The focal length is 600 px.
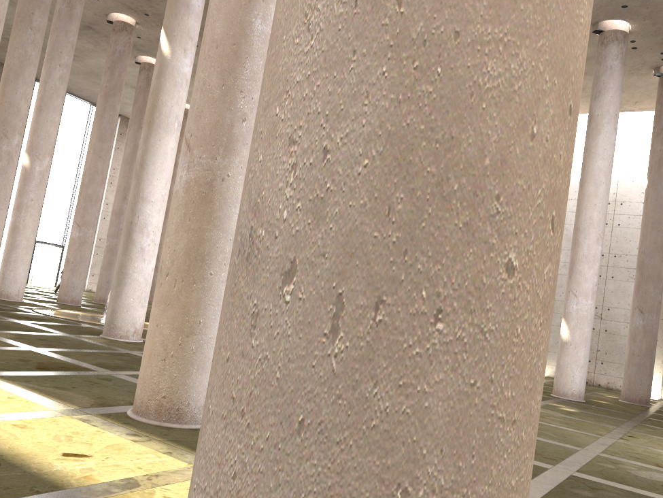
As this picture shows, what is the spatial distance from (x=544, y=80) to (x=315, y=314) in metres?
0.67

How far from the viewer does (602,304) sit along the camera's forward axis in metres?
23.8

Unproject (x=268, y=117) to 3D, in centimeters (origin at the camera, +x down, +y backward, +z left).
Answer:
(-30, -136, 14)

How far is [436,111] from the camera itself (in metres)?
1.17

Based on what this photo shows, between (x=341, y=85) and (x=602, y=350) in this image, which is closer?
(x=341, y=85)

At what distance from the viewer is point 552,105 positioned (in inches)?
49.9

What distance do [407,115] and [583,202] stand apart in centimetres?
1694

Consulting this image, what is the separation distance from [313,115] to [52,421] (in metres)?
5.02

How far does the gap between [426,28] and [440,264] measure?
0.47m

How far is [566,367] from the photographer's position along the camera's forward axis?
16145mm

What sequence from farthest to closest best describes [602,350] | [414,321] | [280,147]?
[602,350] > [280,147] > [414,321]

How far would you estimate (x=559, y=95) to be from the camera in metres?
1.29

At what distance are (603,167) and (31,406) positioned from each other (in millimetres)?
15431

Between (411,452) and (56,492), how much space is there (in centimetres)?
332

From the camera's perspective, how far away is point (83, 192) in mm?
21100

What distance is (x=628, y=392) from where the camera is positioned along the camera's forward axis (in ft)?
59.6

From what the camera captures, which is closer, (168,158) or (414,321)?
(414,321)

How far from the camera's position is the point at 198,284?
19.5 ft

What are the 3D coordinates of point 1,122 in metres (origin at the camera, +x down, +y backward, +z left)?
(-3.34, -15.92, 8.74)

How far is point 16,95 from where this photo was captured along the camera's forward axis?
16.1 meters

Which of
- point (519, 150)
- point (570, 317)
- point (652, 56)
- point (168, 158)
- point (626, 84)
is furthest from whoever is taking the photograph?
point (626, 84)

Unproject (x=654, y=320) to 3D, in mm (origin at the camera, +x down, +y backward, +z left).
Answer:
(2159, -18224, -9718)

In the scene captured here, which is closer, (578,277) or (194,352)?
(194,352)
